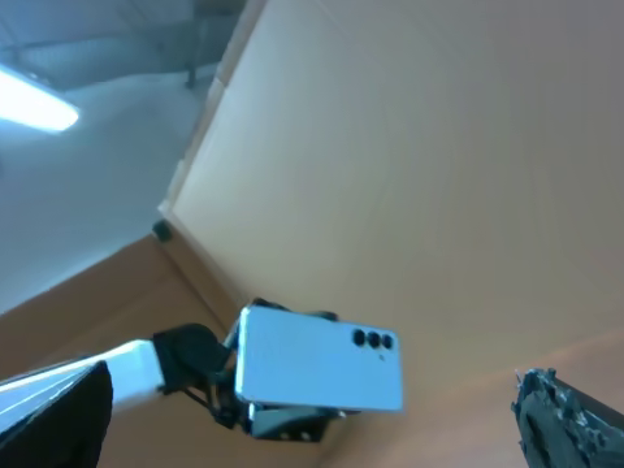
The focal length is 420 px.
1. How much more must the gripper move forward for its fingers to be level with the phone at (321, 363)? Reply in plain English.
The approach depth from the fingertips to the phone at (321, 363) is about 18.6 cm.
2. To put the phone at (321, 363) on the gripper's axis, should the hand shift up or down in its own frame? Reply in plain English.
For pointing at the phone at (321, 363), the required vertical shift in gripper coordinates is down.
